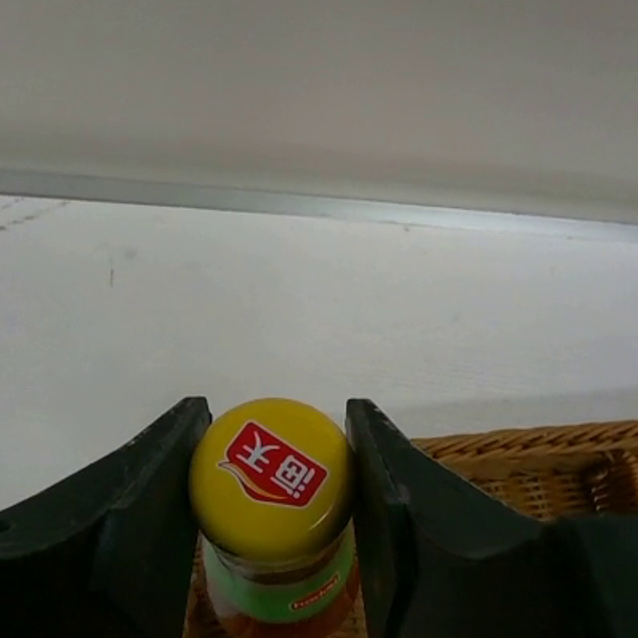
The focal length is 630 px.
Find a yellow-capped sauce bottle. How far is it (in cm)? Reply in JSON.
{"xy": [270, 470], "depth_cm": 11.7}
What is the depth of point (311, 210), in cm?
49.7
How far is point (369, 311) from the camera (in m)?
0.460
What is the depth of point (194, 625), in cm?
31.6
